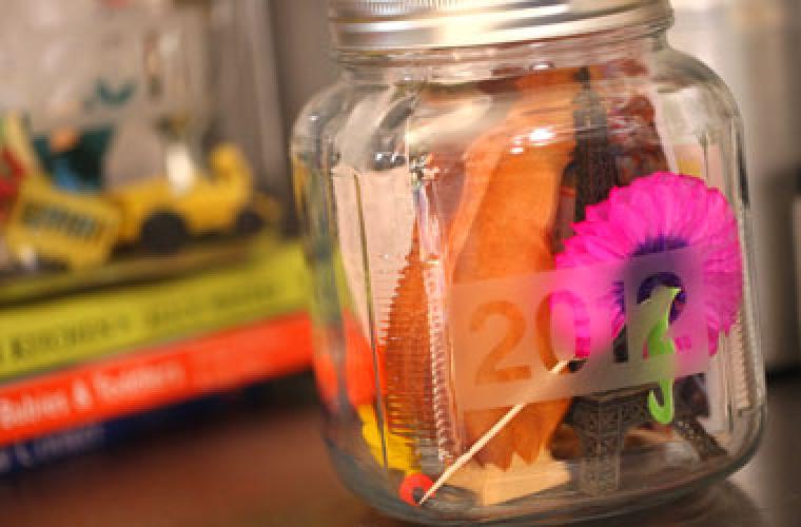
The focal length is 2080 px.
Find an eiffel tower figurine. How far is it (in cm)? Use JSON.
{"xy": [591, 149], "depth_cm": 63.0}
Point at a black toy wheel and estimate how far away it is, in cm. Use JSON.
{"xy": [163, 233], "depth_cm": 85.2}
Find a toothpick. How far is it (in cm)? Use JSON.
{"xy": [482, 443], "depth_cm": 62.9}
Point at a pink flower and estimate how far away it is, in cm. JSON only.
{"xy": [661, 231], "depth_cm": 62.2}
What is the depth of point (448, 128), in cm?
63.4
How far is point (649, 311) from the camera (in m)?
0.627
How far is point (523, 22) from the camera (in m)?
0.619
